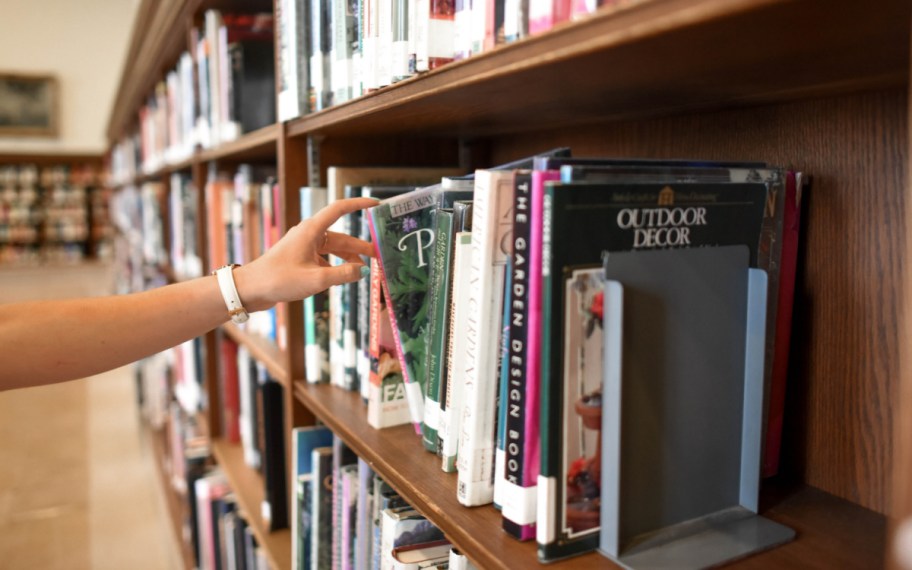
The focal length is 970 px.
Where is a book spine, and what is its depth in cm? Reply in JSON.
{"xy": [518, 376], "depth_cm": 73.7}
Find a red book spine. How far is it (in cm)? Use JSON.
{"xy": [784, 325], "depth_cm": 83.8}
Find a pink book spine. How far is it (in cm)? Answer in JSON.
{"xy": [535, 323], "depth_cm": 71.0}
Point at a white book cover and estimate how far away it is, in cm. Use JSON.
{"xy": [483, 335], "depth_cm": 79.5}
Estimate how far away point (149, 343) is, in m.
1.049
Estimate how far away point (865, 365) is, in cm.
81.5
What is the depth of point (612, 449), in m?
0.707
